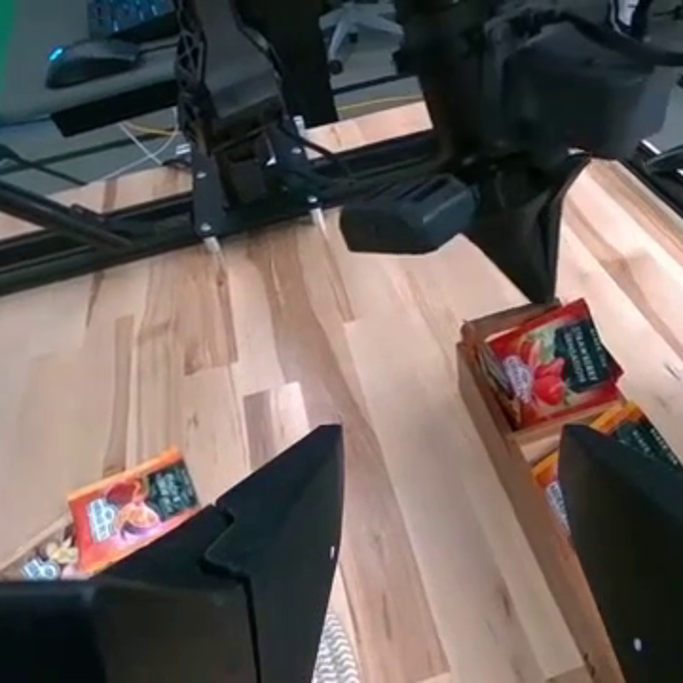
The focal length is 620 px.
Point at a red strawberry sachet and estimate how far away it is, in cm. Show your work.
Position in the image: (551, 367)
Edge pixels: (497, 394), (601, 347)
Size in pixels = √((601 - 497)² + (394 - 347)²) = 114 px
Actual size ≈ 6.3 cm
Depth = focal length × actual size / size in pixels = 620 × 6.3 / 114 = 34.3 cm
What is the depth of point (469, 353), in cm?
38.6
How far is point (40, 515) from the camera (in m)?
0.410
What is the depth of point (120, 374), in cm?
49.6
